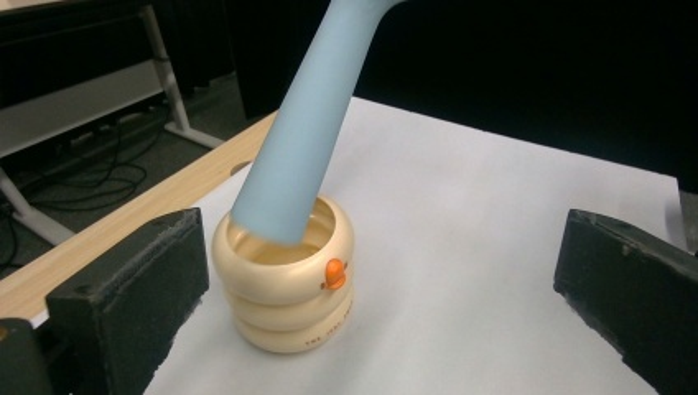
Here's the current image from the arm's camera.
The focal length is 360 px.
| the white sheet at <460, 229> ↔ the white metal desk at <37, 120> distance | 1626 mm. |
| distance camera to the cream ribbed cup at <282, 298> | 234 mm. |
